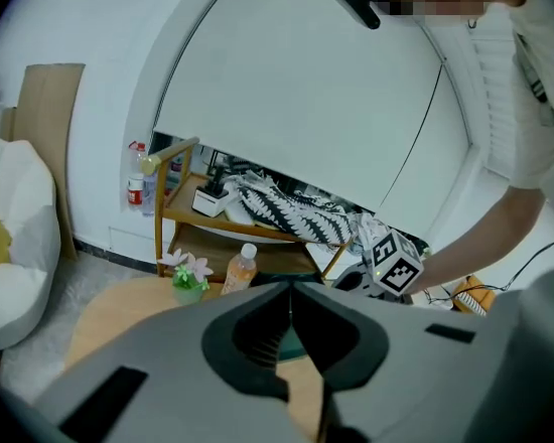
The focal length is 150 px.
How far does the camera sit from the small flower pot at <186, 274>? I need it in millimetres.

323 millimeters.

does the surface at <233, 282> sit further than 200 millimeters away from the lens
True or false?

True.

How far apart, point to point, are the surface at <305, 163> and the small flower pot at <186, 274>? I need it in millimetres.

840 millimeters.

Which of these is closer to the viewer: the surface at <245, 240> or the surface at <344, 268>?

The surface at <245, 240>.

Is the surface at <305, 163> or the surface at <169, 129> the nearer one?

The surface at <169, 129>.

